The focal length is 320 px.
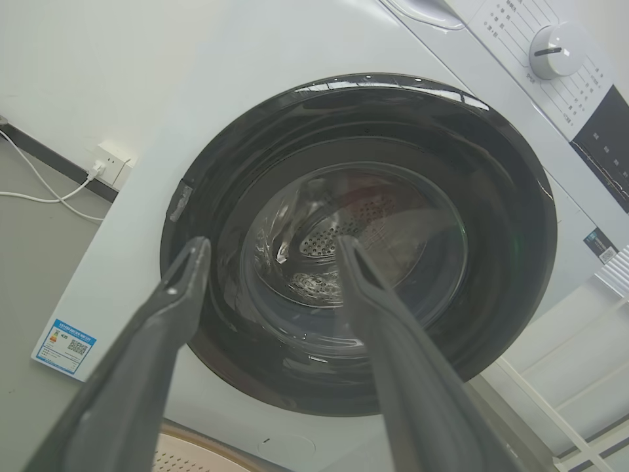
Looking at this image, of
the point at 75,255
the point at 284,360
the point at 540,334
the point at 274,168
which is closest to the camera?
the point at 274,168

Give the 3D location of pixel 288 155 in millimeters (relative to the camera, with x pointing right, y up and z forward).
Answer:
(-29, 91, 358)

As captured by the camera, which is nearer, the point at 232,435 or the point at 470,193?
the point at 470,193

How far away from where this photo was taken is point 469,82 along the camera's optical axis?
1.219ft

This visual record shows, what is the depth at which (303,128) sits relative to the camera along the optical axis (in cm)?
34.1

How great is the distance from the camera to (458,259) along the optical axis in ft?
1.477

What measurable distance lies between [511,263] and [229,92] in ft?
1.306

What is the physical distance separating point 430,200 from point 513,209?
0.091 metres

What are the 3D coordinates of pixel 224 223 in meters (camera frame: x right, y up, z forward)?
(-0.110, 0.016, 0.384)

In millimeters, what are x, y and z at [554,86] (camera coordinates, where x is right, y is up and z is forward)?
(279, 174, 387)

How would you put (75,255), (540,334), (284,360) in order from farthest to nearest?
(540,334)
(75,255)
(284,360)

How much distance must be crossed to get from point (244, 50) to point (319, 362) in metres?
0.447

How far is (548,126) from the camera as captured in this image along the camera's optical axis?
1.320ft

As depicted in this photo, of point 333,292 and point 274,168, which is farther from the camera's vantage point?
point 333,292

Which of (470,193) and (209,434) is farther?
(209,434)

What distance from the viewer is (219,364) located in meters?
0.476

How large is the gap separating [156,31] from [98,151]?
394 mm

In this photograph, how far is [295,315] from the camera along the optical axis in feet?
1.703

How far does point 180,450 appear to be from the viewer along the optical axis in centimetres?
47.4

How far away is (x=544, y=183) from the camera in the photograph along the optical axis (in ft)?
1.206

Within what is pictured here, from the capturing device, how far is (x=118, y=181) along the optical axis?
0.949m

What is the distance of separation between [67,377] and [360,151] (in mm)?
628

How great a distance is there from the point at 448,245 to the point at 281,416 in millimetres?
424
